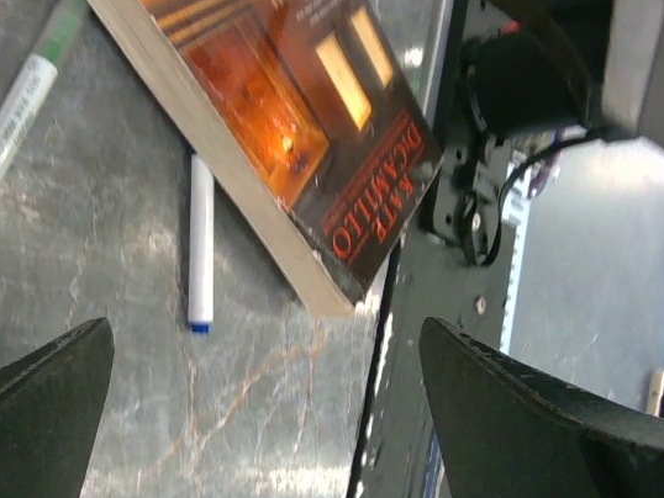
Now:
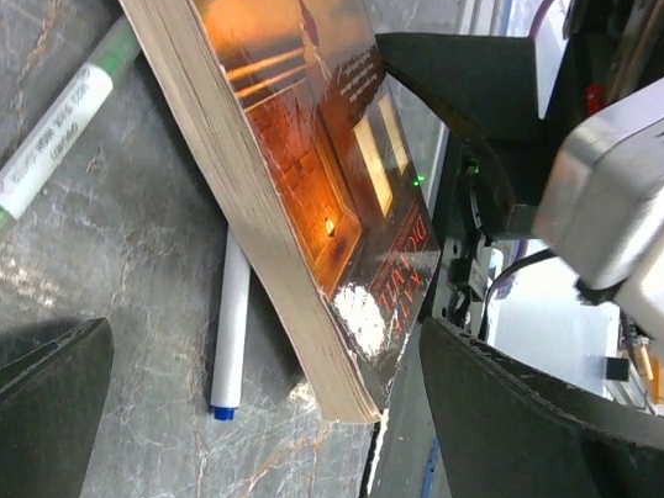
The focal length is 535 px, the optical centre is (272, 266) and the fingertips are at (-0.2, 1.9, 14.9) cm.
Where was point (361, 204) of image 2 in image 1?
[326, 119]
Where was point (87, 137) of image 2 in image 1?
[41, 115]
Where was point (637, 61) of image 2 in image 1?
out of view
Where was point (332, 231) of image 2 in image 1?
[290, 147]
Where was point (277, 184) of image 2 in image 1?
[221, 112]
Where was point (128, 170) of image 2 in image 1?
[84, 134]
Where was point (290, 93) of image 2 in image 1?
[232, 27]
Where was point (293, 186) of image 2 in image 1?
[240, 112]
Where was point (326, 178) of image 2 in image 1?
[280, 99]
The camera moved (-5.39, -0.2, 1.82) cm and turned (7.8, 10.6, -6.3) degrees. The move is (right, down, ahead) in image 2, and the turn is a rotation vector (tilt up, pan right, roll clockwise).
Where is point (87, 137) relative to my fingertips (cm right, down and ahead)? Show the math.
Match in image 1: (41, 115)
Lens distortion: small
Without the rotation = (41, 115) rotated by (-7.8, -10.6, 6.3) degrees = (-61, 149)
Parallax in x = -61 - 87 = -148 px
Pixels from centre = -61 - 272 = -333 px
Depth = (focal length * move right - pixels from centre * move ahead) / parallax = (535 * (-5.39) - (-333) * 1.82) / (-148) = (-2883.65 - (-606.06)) / (-148) = -2277.59 / (-148) = 15.4 cm
Right of the camera = (x - centre x) * depth / focal length = (87 - 272) * 15.4 / 535 = -5.3 cm
Down from the camera = (y - centre y) * depth / focal length = (137 - 266) * 15.4 / 535 = -3.7 cm
Offset = (right, down, depth) - fingertips = (-5.3, -3.7, 15.4) - (-0.2, 1.9, 14.9) = (-5.1, -5.6, 0.5) cm
Between the fingers? no
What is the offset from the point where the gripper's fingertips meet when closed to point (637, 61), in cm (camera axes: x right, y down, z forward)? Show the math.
Match in image 1: out of view, so can't triangulate
Depth: about 14.8 cm
Right of the camera: about 10.2 cm
Down from the camera: about -5.8 cm
Offset = (right, down, depth) - fingertips = (10.2, -5.8, 14.8) - (-0.2, 1.9, 14.9) = (10.4, -7.7, -0.1) cm
Between the fingers? no
